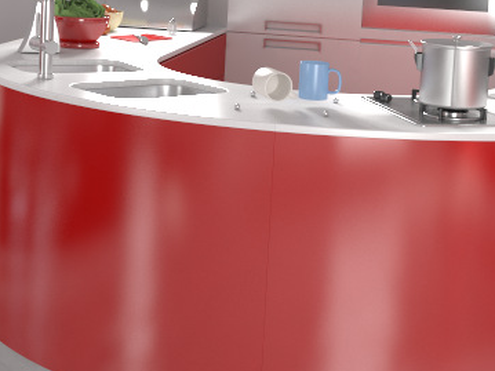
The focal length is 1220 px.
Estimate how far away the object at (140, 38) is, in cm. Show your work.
Edge pixels: (110, 39), (171, 37)
Actual size ≈ 24.6 cm
Size in the image = √((171 - 110)² + (39 - 37)²) = 61 px
Depth = focal length × actual size / size in the image = 1220 × 24.6 / 61 = 492.0 cm
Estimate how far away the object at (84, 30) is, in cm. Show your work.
Edge pixels: (56, 29), (107, 29)
Actual size ≈ 18.5 cm
Size in the image = 107 - 56 = 51 px
Depth = focal length × actual size / size in the image = 1220 × 18.5 / 51 = 442.5 cm
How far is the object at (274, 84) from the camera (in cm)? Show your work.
Edge pixels: (252, 83), (292, 83)
Actual size ≈ 10.8 cm
Size in the image = 292 - 252 = 40 px
Depth = focal length × actual size / size in the image = 1220 × 10.8 / 40 = 329.4 cm
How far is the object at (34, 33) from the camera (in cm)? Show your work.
Edge pixels: (38, 1), (38, 52)
Actual size ≈ 17.8 cm
Size in the image = 52 - 1 = 51 px
Depth = focal length × actual size / size in the image = 1220 × 17.8 / 51 = 425.8 cm
